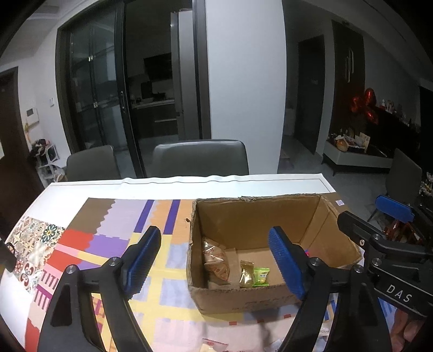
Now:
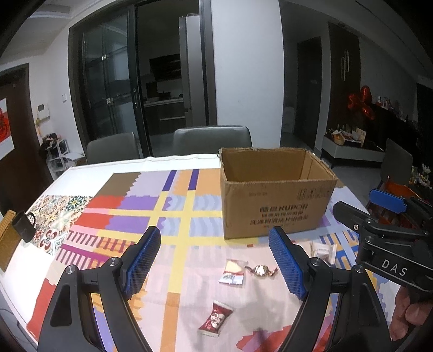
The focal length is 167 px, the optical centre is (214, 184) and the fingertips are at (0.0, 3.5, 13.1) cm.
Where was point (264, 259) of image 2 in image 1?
[249, 341]
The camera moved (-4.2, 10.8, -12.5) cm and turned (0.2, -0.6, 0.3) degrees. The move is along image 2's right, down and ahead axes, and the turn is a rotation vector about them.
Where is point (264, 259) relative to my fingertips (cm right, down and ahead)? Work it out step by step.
Same point in image 1: (249, 341)
Lens distortion: too large to triangulate
Depth ≈ 30.4 cm
Right of the camera ≈ 10.3 cm
Down from the camera ≈ 15.3 cm
Offset = (right, down, depth) - fingertips = (10.3, 15.3, 30.4) - (0.0, 3.5, 13.1) = (10.3, 11.8, 17.3) cm
Between the fingers? no
